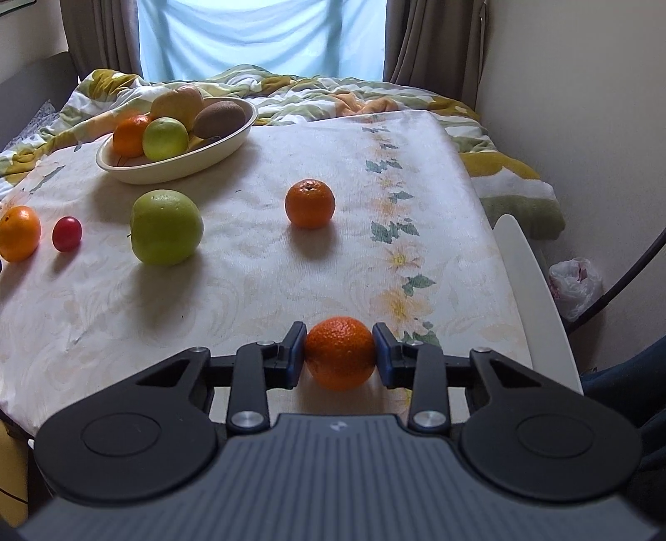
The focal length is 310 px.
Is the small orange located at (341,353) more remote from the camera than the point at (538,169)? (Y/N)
N
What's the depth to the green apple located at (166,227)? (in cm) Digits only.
17.3
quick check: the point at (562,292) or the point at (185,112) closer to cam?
point at (185,112)
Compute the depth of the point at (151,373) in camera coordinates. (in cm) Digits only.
7.2
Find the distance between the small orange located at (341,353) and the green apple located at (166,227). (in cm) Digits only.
13.5
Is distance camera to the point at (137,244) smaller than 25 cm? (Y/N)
Y
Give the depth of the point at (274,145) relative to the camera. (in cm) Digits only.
32.6
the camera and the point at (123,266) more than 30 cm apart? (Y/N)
N
